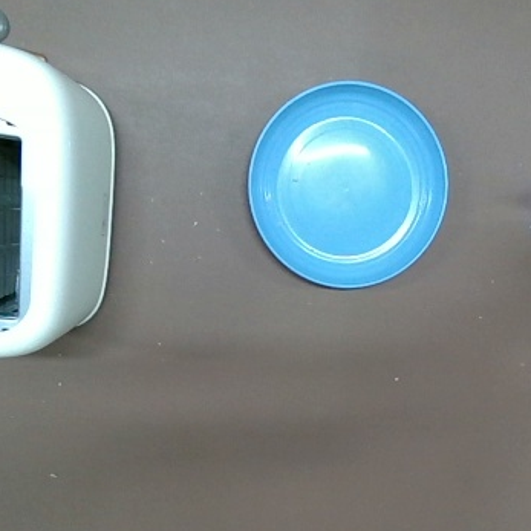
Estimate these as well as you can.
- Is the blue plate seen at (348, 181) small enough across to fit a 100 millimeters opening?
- no
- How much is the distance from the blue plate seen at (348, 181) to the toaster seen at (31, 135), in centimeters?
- ~29.7 centimeters
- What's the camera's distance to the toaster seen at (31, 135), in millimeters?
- ~409 millimeters
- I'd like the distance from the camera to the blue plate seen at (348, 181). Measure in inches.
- ~23.5 inches
